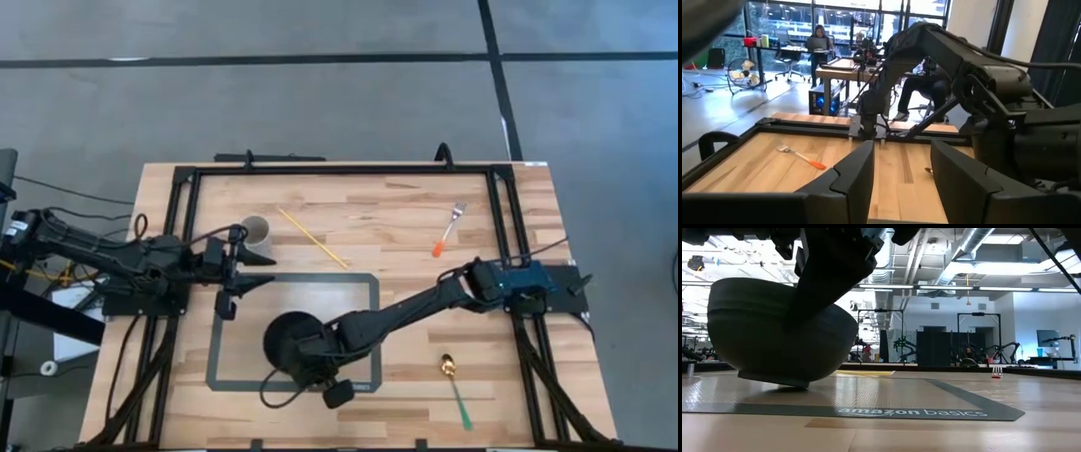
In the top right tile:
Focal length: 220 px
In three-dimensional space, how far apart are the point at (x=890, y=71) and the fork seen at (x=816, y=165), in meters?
0.321
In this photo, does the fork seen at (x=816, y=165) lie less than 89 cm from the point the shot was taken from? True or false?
true
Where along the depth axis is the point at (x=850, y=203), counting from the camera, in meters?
0.060
